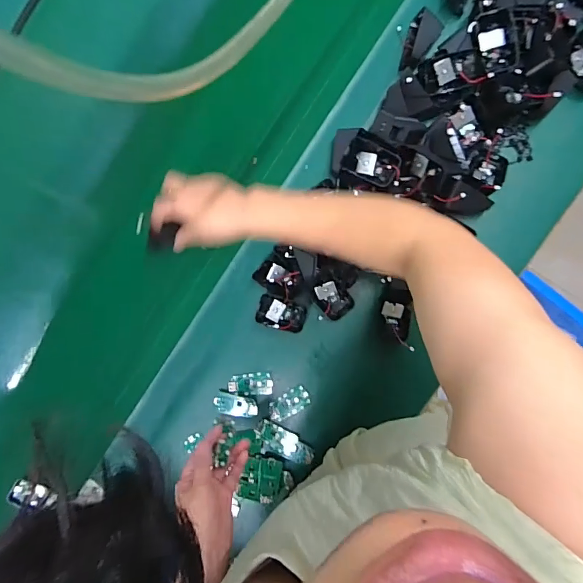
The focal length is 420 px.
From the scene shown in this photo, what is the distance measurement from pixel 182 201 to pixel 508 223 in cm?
45.5

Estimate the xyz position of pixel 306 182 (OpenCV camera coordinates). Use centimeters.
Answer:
(2.2, -16.0, 60.7)

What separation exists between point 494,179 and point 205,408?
52.0cm

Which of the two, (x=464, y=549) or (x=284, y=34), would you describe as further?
(x=284, y=34)

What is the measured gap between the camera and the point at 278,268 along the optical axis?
1.935 ft

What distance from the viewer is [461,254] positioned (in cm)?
32.7

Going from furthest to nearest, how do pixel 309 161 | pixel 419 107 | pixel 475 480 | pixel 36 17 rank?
pixel 36 17
pixel 309 161
pixel 419 107
pixel 475 480

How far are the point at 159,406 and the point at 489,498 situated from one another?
0.518 metres

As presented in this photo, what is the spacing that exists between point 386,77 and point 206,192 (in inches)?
13.22

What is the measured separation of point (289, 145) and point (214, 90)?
0.175m

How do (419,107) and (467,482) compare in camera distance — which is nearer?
(467,482)

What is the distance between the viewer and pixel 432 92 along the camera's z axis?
0.556 m

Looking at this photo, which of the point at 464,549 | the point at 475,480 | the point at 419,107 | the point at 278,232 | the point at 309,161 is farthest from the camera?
the point at 309,161

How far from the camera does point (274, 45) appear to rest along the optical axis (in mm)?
685

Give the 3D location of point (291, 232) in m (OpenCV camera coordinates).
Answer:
(0.000, -0.060, 0.422)

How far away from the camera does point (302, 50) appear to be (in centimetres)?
68.9

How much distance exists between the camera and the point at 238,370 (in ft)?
2.051

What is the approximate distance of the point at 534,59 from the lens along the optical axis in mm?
523

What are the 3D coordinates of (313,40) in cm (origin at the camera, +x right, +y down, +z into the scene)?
(3.6, -41.1, 68.0)

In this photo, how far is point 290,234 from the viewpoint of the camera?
0.423 metres

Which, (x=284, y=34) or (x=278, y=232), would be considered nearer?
(x=278, y=232)

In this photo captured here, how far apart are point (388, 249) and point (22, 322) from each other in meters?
0.658

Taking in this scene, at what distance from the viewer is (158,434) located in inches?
24.23
